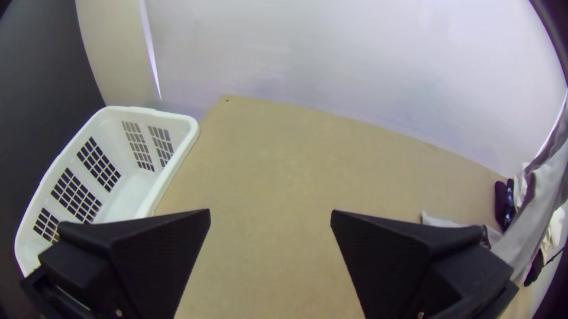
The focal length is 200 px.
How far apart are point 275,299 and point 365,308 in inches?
7.75

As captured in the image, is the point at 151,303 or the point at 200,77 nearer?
the point at 151,303

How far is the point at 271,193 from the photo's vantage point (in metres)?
0.33

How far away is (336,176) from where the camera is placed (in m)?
0.36

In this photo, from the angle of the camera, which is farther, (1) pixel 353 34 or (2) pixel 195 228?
(1) pixel 353 34

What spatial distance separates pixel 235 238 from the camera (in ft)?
0.91

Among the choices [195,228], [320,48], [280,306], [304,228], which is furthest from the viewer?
[320,48]

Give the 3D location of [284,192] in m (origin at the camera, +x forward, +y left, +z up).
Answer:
(0.332, -0.025, -0.048)

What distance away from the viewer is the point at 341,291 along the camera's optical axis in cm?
22.8

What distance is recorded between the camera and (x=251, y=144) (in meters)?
0.40

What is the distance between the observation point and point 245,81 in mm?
607

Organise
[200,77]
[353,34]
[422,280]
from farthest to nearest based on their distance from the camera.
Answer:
[200,77] > [353,34] > [422,280]

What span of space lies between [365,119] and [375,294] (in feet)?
2.02

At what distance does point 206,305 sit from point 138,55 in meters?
0.87

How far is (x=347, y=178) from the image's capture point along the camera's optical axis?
14.07 inches

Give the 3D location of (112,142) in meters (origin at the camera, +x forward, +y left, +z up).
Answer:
(0.511, 0.507, 0.069)

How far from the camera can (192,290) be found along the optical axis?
220 millimetres

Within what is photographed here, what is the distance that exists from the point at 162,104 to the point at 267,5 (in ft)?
2.00

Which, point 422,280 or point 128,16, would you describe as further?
point 128,16

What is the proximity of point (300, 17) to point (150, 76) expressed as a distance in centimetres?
62.8

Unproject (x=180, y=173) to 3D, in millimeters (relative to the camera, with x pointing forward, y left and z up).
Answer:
(345, 161, -19)

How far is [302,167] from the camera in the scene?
36.9 centimetres

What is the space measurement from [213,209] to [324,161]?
0.723ft
